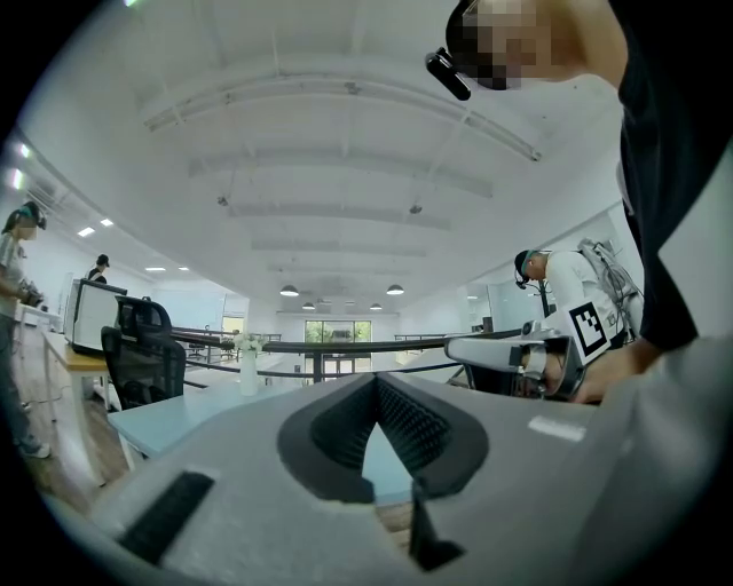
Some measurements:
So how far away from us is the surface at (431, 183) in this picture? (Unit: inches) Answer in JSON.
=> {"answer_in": 110.8}
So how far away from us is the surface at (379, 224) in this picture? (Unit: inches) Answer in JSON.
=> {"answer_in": 162.8}
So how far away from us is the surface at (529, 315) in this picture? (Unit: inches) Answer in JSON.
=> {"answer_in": 136.4}
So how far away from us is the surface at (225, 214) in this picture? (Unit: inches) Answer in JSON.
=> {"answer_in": 120.6}
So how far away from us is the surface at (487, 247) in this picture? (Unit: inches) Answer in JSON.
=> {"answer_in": 133.0}
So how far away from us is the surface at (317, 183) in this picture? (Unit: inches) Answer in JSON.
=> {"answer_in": 114.0}
